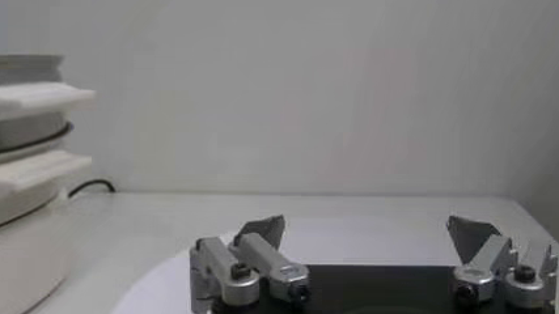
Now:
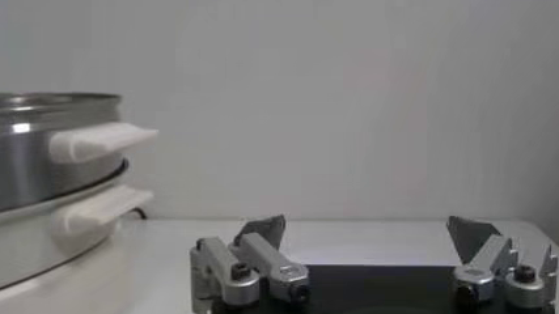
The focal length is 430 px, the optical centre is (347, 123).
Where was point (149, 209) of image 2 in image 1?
[116, 182]
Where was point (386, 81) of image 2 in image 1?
[362, 48]
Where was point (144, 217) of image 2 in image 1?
[113, 190]
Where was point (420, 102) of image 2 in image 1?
[398, 71]
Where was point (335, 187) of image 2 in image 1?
[309, 160]
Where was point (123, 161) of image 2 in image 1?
[67, 125]
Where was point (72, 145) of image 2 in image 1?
out of view
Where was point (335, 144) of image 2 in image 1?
[309, 115]
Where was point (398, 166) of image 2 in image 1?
[375, 139]
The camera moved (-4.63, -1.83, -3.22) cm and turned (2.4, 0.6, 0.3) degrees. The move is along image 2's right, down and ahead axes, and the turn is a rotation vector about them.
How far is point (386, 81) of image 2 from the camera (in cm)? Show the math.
Same point in image 1: (362, 48)
Lens distortion: small
Without the rotation = (362, 48) rotated by (-2.4, -0.6, -0.3) degrees = (357, 66)
Disparity in x = 357 - 386 = -29 px
Pixels from centre = 357 - 347 = 10 px
Depth = (focal length * move right - pixels from centre * move ahead) / disparity = (430 * (-4.63) - 10 * (-3.22)) / (-29) = (-1990.9 - (-32.2)) / (-29) = -1958.7 / (-29) = 67.5 cm
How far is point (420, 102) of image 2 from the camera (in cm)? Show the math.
Same point in image 1: (398, 71)
Lens distortion: small
Without the rotation = (398, 71) rotated by (-2.4, -0.6, -0.3) degrees = (393, 89)
Disparity in x = 393 - 420 = -27 px
Pixels from centre = 393 - 347 = 46 px
Depth = (focal length * move right - pixels from centre * move ahead) / disparity = (430 * (-4.63) - 46 * (-3.22)) / (-27) = (-1990.9 - (-148.12)) / (-27) = -1842.78 / (-27) = 68.3 cm
